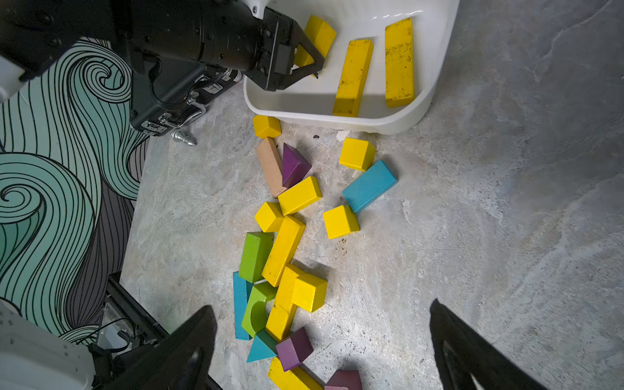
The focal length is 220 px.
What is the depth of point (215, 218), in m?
0.40
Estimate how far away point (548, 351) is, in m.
0.18
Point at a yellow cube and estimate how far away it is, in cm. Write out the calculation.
Pixel: (358, 150)
Edges: (342, 150), (373, 158)
Apparent span = √((373 − 342)² + (158 − 150)²) = 32 px
True span ≈ 3.8 cm
Depth = focal length × true span / apparent span = 220 × 3.8 / 32 = 26.1 cm
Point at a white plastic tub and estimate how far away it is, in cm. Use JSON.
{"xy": [302, 104], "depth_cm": 33.2}
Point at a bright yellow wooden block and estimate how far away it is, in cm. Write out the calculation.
Pixel: (349, 92)
Edges: (341, 74), (365, 80)
Apparent span = √((365 − 341)² + (80 − 74)²) = 25 px
True span ≈ 3.3 cm
Depth = focal length × true span / apparent span = 220 × 3.3 / 25 = 29.0 cm
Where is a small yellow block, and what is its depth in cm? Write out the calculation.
Pixel: (267, 127)
Edges: (254, 126), (280, 126)
Apparent span = 280 − 254 = 26 px
True span ≈ 4.0 cm
Depth = focal length × true span / apparent span = 220 × 4.0 / 26 = 33.8 cm
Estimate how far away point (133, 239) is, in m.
0.55
